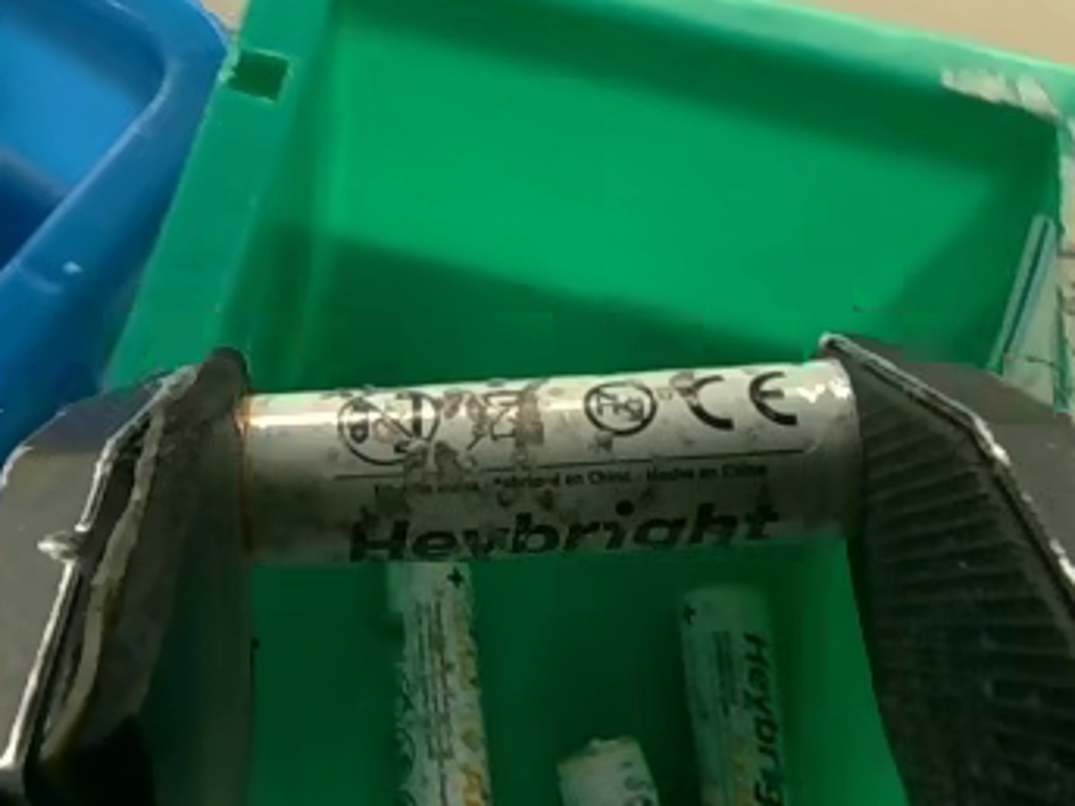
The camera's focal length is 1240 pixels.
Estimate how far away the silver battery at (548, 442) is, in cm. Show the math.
True size ≈ 1.3 cm
Endpoints: (545, 380), (556, 551)
Size in the image = √((556 − 545)² + (551 − 380)²) = 171 px
Depth = focal length × true size ÷ size in the image = 1240 × 1.3 ÷ 171 = 9.4 cm
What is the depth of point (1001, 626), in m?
0.067
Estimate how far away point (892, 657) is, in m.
0.084
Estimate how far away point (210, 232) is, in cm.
15.1
